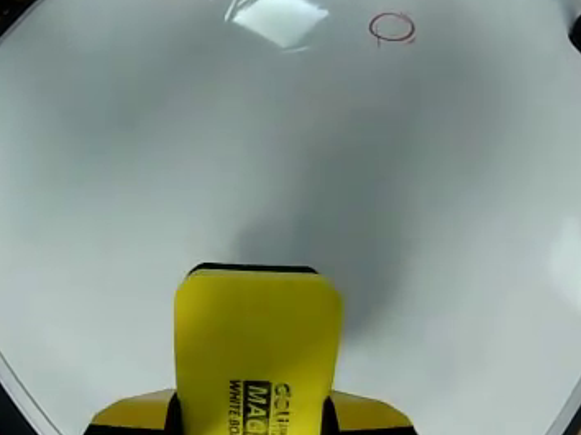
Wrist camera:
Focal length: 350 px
does point (156, 319) sit further than 99 millimeters away from the lens
Write 1 for yes and 0 for no.
1

So how far away from us is point (514, 324) in this picture?
Point (514, 324) appears at a camera distance of 165 millimeters.

The eraser at (260, 411) vs point (434, 220): is the first one nearer the camera? Write 1 for yes and 0 for no.
1

How far away does point (81, 146) sit from the point where this was shot?
Point (81, 146) appears at a camera distance of 191 millimeters.

What depth does the camera see point (237, 350) at?
From where the picture was taken, point (237, 350) is about 90 millimeters away.

depth from camera for point (419, 33)
The depth of point (419, 33) is 211 millimeters.

